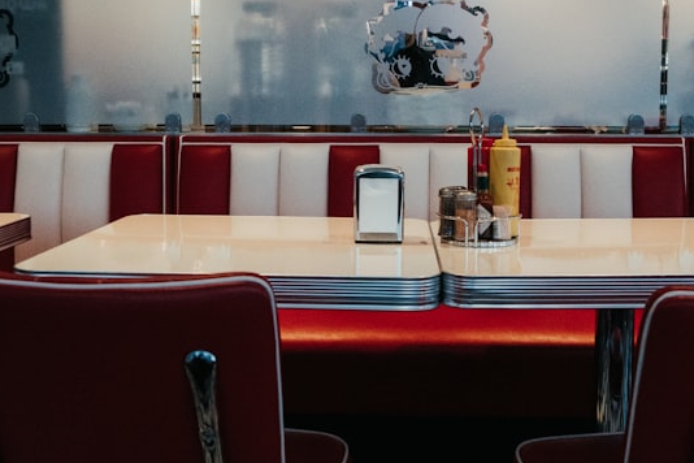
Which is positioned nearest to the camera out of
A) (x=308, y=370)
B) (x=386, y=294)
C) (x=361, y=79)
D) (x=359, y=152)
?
(x=386, y=294)

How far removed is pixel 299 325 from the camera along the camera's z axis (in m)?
2.37

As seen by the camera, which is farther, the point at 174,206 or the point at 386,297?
the point at 174,206

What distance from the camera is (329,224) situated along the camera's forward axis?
6.62 feet

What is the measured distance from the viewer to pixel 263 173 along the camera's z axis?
2902mm

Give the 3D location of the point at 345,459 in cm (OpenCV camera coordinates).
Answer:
(0, 41, 142)

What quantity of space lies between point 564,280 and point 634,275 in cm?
14

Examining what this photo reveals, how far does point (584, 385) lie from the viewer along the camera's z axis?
2.20 meters

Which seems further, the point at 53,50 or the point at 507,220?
the point at 53,50

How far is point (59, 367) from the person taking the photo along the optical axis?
94cm

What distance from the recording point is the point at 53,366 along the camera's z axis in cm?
94

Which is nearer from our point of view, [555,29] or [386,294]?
[386,294]

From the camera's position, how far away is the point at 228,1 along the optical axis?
340 centimetres

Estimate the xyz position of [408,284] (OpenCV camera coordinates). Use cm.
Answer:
(11, 9, 135)

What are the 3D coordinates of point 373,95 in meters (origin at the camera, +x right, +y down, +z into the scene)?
(0.12, -0.61, 3.36)

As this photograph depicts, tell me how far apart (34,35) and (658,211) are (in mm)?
2939

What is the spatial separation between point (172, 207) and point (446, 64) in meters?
1.31

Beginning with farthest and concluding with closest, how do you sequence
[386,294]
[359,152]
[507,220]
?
[359,152] → [507,220] → [386,294]

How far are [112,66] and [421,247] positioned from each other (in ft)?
7.93

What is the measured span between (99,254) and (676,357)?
46.8 inches

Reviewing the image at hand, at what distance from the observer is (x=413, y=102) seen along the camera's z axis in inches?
132

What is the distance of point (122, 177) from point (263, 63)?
2.83 ft

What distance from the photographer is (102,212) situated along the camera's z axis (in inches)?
117
